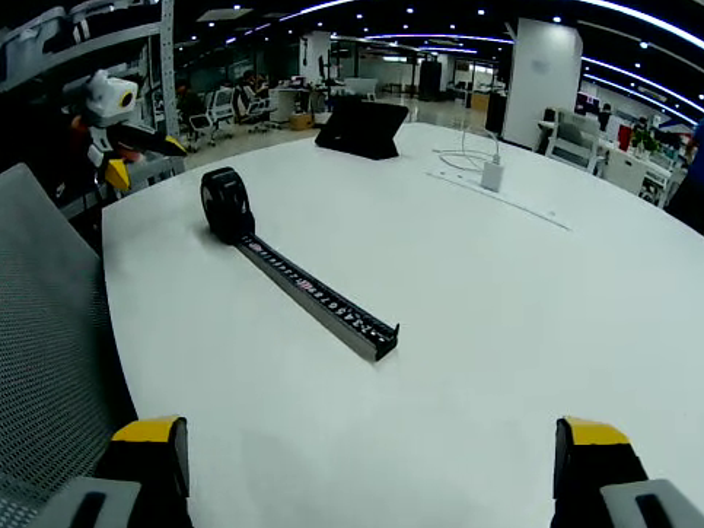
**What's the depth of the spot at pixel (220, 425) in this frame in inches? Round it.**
7

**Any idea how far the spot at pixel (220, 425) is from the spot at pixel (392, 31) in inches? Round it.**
291

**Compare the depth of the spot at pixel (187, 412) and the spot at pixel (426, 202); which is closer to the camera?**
spot at pixel (187, 412)

